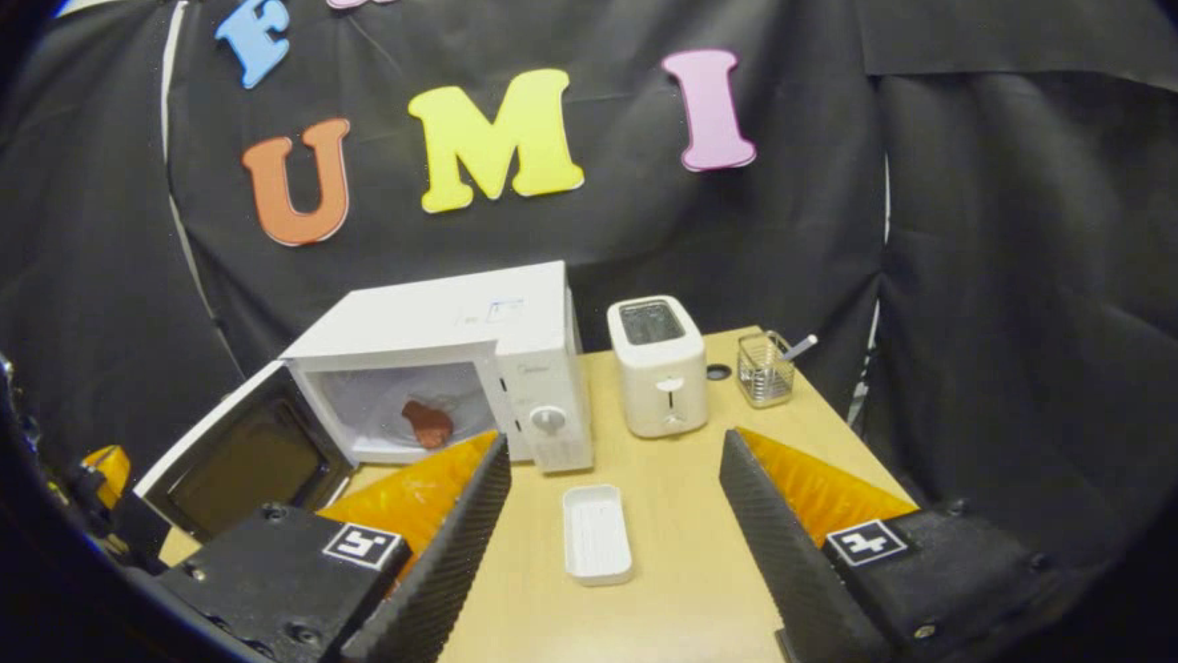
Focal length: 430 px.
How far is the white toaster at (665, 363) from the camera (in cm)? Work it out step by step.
Physical size ~ 11.3 cm
Endpoints: (622, 372), (704, 356)
Size in pixels = sqrt((704 - 622)**2 + (372 - 356)**2) = 84 px
Depth = focal length * physical size / size in pixels = 430 * 11.3 / 84 = 57.8 cm
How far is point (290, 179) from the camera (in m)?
0.810
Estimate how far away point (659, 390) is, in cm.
55.5
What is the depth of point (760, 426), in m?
0.569
